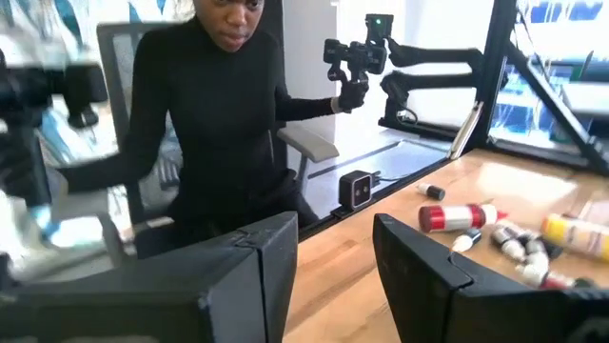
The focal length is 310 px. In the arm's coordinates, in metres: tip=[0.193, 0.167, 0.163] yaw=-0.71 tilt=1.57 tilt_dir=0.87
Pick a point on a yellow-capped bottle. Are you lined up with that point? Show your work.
Yellow-capped bottle: pixel (582, 236)
Spot straight below the gripper: below the image
Error right in the image ≈ 0.311 m
Error up in the image ≈ 0.216 m
Image right, in the arm's axes = (cos(yaw), sin(yaw)) = (cos(-0.71), sin(-0.71)) = (0.758, -0.652)
Image up, in the arm's axes = (-sin(yaw), cos(yaw)) = (0.652, 0.758)
Move = error right × image right + error up × image up = 0.311 × (0.758, -0.652) + 0.216 × (0.652, 0.758) = (0.377, -0.039) m
New position = tip + move = (0.193, 0.167) + (0.377, -0.039) = (0.570, 0.128) m
Distance to move = √(0.377² + (-0.039)²) = 0.379 m
Lined up (within 0.02 m)? 0.379 ≥ 0.02, so no
